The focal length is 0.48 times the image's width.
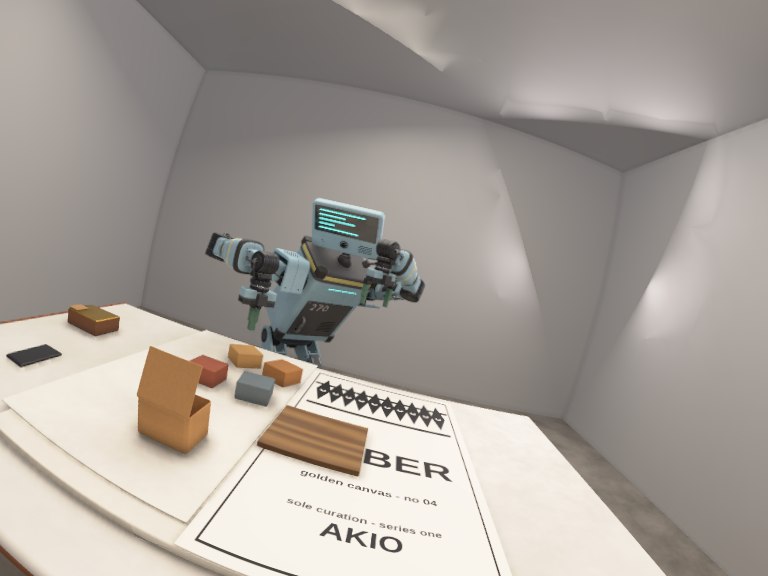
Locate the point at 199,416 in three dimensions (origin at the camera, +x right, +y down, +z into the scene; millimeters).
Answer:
(-343, 239, 598)

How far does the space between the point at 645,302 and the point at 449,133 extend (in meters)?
2.606

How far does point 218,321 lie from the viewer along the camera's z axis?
3.787 metres

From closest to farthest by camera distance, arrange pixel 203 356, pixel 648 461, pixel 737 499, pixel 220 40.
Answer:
1. pixel 203 356
2. pixel 737 499
3. pixel 648 461
4. pixel 220 40

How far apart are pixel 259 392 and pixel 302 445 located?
0.219 meters

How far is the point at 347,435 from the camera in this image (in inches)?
32.51

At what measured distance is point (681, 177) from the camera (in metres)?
2.513

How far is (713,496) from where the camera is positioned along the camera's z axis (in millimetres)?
1414

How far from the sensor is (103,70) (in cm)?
212.2

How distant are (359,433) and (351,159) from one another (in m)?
3.285

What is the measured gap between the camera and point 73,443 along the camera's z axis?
44.1 cm

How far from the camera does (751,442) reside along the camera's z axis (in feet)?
4.219

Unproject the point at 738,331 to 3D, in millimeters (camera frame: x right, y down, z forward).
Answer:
(2396, 294, 1658)

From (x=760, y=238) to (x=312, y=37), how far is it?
3.875 meters

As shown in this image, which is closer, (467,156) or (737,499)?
(737,499)

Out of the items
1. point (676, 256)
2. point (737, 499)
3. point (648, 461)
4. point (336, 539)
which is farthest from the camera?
point (676, 256)

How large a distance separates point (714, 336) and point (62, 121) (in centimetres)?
521.3

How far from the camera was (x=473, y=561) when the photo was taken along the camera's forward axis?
476mm

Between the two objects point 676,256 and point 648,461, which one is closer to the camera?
point 648,461

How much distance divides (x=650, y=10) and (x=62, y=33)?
3930mm

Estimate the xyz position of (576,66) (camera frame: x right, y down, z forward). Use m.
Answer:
(1.425, -1.640, 2.126)

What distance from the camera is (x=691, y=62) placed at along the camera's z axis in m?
1.460

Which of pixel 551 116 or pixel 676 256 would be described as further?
pixel 551 116
